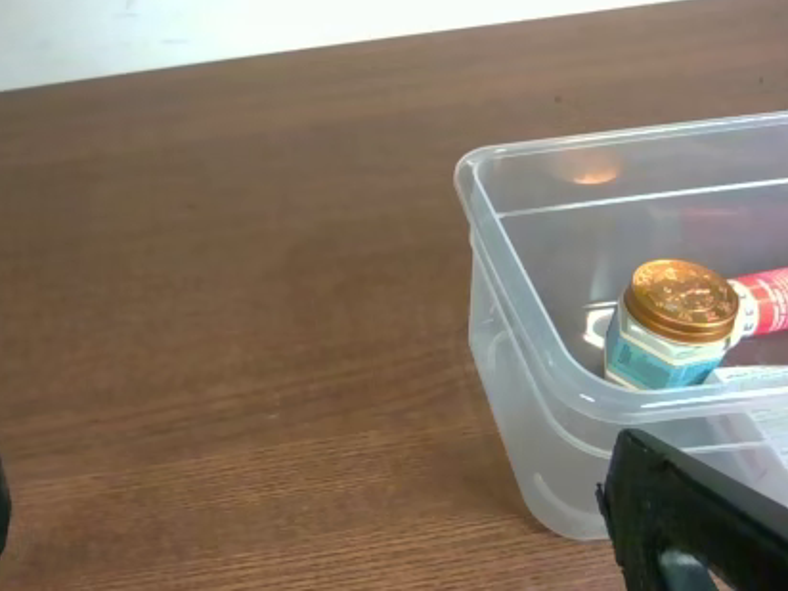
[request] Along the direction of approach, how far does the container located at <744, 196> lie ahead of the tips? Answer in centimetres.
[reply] 18.8
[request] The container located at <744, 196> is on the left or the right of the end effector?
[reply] right
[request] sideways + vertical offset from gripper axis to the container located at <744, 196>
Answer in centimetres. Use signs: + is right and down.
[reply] (19.5, 2.8)
